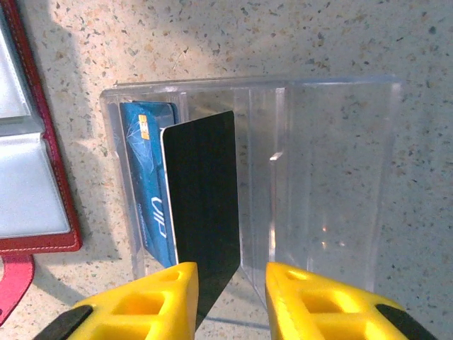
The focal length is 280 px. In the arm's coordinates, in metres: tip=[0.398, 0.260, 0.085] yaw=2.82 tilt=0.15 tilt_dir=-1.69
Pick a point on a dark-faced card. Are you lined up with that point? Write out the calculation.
Dark-faced card: at (202, 198)
Spot straight below the gripper: (234, 210)
Offset right in the image ≈ -0.012 m
Offset up in the image ≈ 0.015 m
Image right, in the arm's axes = (cos(yaw), sin(yaw)) = (cos(2.82), sin(2.82)) = (-0.949, 0.316)
Image up, in the arm's axes = (-sin(yaw), cos(yaw)) = (-0.316, -0.949)
Move = offset right · image right + offset up · image up = -0.012 · (-0.949, 0.316) + 0.015 · (-0.316, -0.949) = (0.007, -0.018) m
Target = tip + move = (0.398, 0.260) + (0.007, -0.018) = (0.405, 0.242) m
Length of the move = √(0.007² + (-0.018)²) = 0.019 m
Lined up (within 0.02 m)? 0.019 < 0.02, so yes
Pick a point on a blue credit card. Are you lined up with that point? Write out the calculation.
Blue credit card: at (149, 184)
Spot straight below the gripper: (234, 210)
Offset right in the image ≈ -0.039 m
Offset up in the image ≈ 0.016 m
Image right, in the arm's axes = (cos(yaw), sin(yaw)) = (cos(2.82), sin(2.82)) = (-0.949, 0.316)
Image up, in the arm's axes = (-sin(yaw), cos(yaw)) = (-0.316, -0.949)
Move = offset right · image right + offset up · image up = -0.039 · (-0.949, 0.316) + 0.016 · (-0.316, -0.949) = (0.032, -0.028) m
Target = tip + move = (0.398, 0.260) + (0.032, -0.028) = (0.430, 0.232) m
Length of the move = √(0.032² + (-0.028)²) = 0.043 m
Lined up (within 0.02 m)? 0.043 ≥ 0.02, so no
